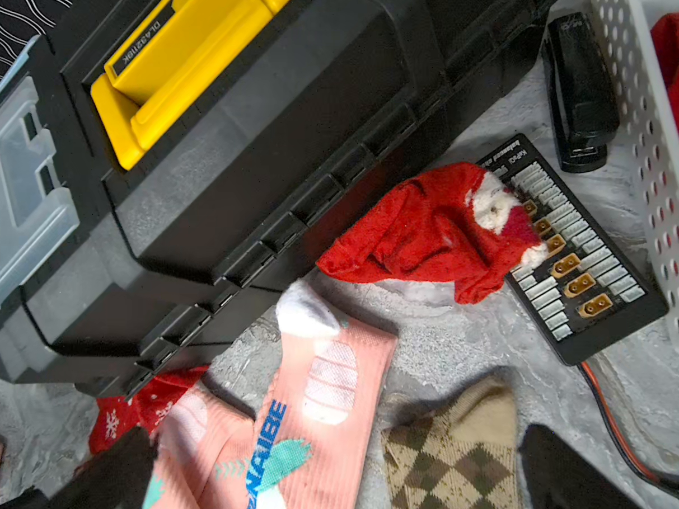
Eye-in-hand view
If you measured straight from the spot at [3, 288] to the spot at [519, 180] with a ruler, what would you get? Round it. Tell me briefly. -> Somewhere around 0.33 m.
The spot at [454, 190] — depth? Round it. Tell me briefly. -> Roughly 0.27 m from the viewpoint.
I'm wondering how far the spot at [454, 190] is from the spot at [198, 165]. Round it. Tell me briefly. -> About 0.18 m apart.
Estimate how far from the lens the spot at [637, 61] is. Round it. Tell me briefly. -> Estimated at 0.21 m.
